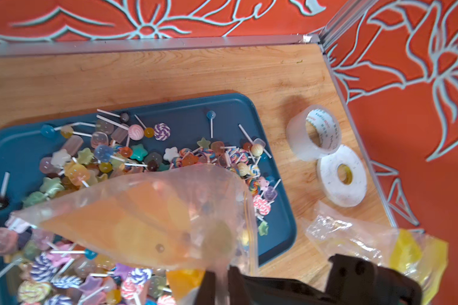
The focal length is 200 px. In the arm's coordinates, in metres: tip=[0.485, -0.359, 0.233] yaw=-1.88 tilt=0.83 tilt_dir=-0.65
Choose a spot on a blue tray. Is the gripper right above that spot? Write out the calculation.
Blue tray: pixel (14, 150)
Where the gripper would land: (219, 276)
Gap right in the image ≈ -0.196 m
Gap up in the image ≈ 0.108 m
Image right, in the arm's axes = (cos(yaw), sin(yaw)) = (cos(-1.88), sin(-1.88)) = (-0.304, -0.953)
Image up, in the arm's axes = (-sin(yaw), cos(yaw)) = (0.953, -0.304)
Move = gap right * image right + gap up * image up = -0.196 * (-0.304, -0.953) + 0.108 * (0.953, -0.304) = (0.163, 0.154) m
Target = tip + move = (0.485, -0.359) + (0.163, 0.154) = (0.648, -0.205) m
Distance to move = sqrt(0.163^2 + 0.154^2) = 0.224 m
Lined up (within 0.02 m)? 0.224 >= 0.02, so no
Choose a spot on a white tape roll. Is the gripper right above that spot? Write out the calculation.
White tape roll: pixel (316, 115)
Where the gripper would land: (219, 276)
Gap right in the image ≈ 0.268 m
Gap up in the image ≈ 0.224 m
Image right, in the arm's axes = (cos(yaw), sin(yaw)) = (cos(-1.88), sin(-1.88)) = (-0.304, -0.953)
Image up, in the arm's axes = (-sin(yaw), cos(yaw)) = (0.953, -0.304)
Move = gap right * image right + gap up * image up = 0.268 * (-0.304, -0.953) + 0.224 * (0.953, -0.304) = (0.132, -0.324) m
Target = tip + move = (0.485, -0.359) + (0.132, -0.324) = (0.617, -0.683) m
Distance to move = sqrt(0.132^2 + (-0.324)^2) = 0.350 m
Lined up (within 0.02 m)? 0.350 >= 0.02, so no
